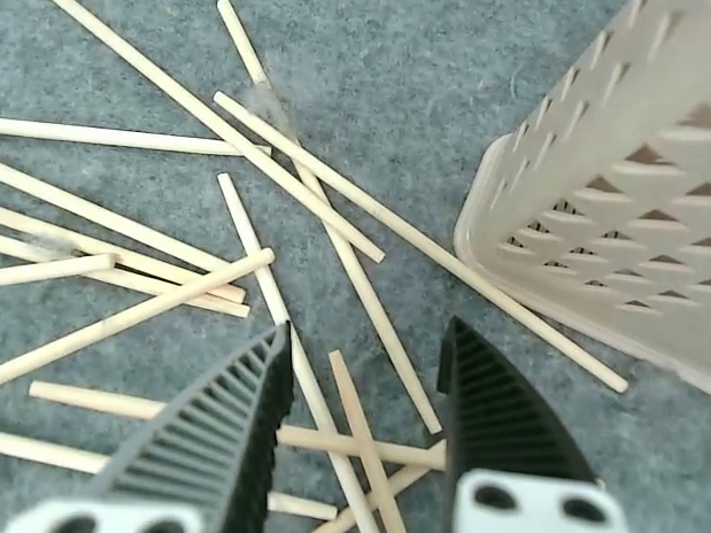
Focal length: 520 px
Relative to the camera, the point at [357, 423] sits at a depth of 19 centimetres.
Between the point at [418, 29] and the point at [402, 368], the distance is 17 centimetres.
The point at [214, 229] has a depth from the camera of 21 centimetres.
The depth of the point at [418, 29] minus the depth of the point at [36, 207] comes out to 6 centimetres.
From the viewpoint of this photo, the point at [40, 489] is 17 centimetres away.
The point at [214, 229] and the point at [357, 423] are 10 centimetres apart.
The segment joining the point at [36, 207] and the point at [40, 489] has a length of 11 centimetres.
The distance from the camera to the point at [200, 178] is 22 centimetres.
